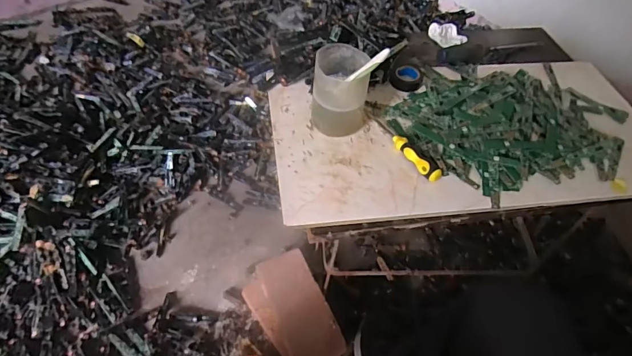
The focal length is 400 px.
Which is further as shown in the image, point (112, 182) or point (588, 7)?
point (588, 7)

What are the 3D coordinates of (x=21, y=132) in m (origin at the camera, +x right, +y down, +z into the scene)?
(-0.643, -0.100, 0.883)

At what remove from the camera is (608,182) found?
1.797ft

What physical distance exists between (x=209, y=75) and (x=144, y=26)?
30.6 cm

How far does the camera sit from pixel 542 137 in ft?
1.857

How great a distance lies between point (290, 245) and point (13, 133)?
64.9 cm

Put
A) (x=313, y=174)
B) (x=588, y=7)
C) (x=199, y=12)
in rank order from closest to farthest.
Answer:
1. (x=313, y=174)
2. (x=588, y=7)
3. (x=199, y=12)

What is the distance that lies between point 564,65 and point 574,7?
0.615 m

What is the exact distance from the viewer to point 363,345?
2.553ft

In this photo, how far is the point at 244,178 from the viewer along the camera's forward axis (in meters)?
1.031

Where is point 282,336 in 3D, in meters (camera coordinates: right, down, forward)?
(-0.062, 0.293, 0.749)

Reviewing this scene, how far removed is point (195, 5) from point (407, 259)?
1.146 metres

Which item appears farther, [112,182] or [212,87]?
[212,87]

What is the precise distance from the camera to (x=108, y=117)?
1066 millimetres

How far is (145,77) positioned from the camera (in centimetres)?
120.5

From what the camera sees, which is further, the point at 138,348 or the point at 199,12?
the point at 199,12

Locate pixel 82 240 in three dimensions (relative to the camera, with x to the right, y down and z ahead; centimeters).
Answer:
(-48.6, 13.0, 84.3)

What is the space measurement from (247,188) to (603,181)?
0.733m

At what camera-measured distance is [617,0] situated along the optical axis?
107.5cm

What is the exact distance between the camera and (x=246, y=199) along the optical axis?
100.2cm

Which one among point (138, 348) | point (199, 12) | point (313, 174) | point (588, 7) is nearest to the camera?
point (313, 174)

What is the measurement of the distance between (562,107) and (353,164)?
0.342 meters

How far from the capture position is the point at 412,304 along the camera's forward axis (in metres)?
0.841
